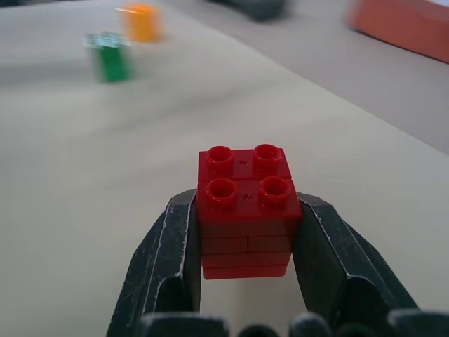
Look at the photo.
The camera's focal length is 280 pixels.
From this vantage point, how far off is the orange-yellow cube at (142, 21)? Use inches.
Around 13.8 in.
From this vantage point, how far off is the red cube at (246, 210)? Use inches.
Around 3.1 in.
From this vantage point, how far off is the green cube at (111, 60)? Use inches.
Around 10.7 in.
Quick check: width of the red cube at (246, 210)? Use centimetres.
My estimate is 2.9 cm.
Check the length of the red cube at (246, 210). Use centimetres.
4.5 cm or so.
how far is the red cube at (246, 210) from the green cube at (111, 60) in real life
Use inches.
It comes to 10.1 in.
